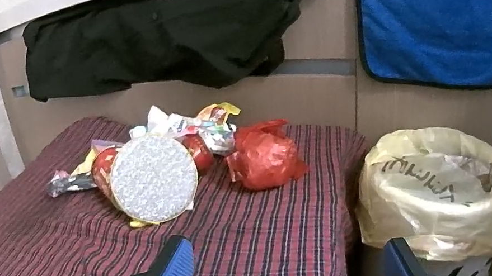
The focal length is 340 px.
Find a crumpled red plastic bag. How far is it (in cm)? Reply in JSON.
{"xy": [264, 154], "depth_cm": 41.4}
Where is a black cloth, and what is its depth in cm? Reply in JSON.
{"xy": [162, 36], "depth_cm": 52.6}
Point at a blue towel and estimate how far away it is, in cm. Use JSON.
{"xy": [453, 33], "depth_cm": 46.3}
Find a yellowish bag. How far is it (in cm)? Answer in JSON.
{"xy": [439, 189], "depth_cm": 39.1}
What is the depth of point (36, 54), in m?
0.58
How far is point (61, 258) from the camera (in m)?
0.32
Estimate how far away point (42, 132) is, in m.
0.72
